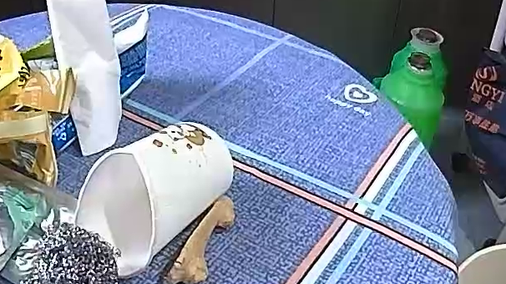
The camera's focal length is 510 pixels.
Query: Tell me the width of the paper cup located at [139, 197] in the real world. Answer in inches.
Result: Best guess: 2.2 in.
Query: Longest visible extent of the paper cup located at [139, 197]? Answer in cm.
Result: I'd guess 8.8 cm.
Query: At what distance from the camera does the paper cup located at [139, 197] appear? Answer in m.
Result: Looks like 0.254 m.
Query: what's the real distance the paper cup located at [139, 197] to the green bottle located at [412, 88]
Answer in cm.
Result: Roughly 80.0 cm in a straight line.
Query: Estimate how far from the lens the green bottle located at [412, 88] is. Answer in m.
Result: 0.907 m.
